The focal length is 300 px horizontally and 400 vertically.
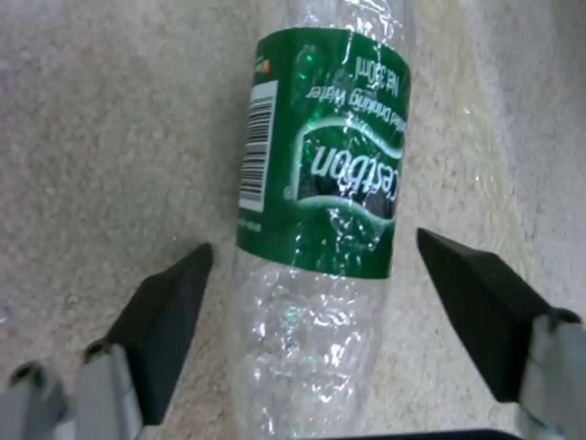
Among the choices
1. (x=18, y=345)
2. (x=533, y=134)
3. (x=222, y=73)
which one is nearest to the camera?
(x=18, y=345)

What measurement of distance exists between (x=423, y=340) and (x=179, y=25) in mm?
189

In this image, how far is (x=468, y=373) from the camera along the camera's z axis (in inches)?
8.72

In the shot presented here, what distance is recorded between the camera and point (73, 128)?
0.108 m

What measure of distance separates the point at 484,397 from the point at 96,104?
291 mm

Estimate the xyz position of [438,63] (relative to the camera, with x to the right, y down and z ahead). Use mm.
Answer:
(88, -69, 181)

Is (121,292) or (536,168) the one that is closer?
(121,292)

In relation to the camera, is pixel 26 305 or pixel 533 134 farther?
pixel 533 134

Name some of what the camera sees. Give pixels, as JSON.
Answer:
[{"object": "green label", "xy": [323, 153]}]

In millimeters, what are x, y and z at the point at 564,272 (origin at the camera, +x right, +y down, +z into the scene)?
(267, 42, 294)

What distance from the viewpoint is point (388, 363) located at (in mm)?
178

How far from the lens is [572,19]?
264mm

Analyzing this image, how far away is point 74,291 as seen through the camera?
0.107 metres

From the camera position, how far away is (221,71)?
129 millimetres

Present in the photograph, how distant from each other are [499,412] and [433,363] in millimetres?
104

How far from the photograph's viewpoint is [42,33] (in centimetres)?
10.4

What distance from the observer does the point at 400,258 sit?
17.6 cm

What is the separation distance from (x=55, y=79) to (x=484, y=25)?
0.241 meters
